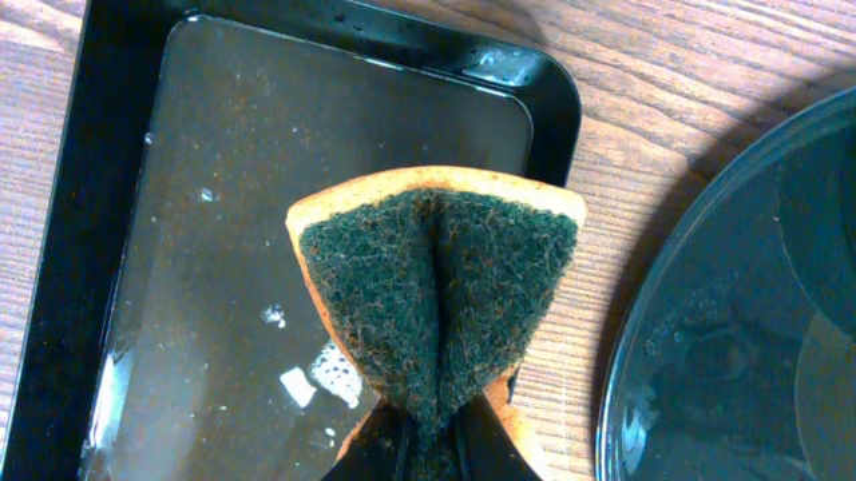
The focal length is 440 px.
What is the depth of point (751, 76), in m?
0.221
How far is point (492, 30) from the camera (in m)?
0.207
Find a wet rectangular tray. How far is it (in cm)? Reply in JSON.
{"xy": [250, 100], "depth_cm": 19.6}
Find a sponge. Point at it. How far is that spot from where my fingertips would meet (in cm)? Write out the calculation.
Where the fingertips would meet: pixel (428, 394), depth ≈ 9.5 cm
Sponge: pixel (435, 245), depth ≈ 8.3 cm
Forward = object depth - fingertip depth = 8.3 - 9.5 = -1.2 cm
Right of the fingertips ≈ 0.2 cm
Down from the fingertips ≈ -3.3 cm
Distance = √(forward² + right² + down²) = √((-1.2)² + 0.2² + (-3.3)²) = 3.5 cm
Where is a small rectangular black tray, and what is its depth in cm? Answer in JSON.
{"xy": [468, 68], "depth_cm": 19.3}
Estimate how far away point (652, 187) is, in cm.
22.1
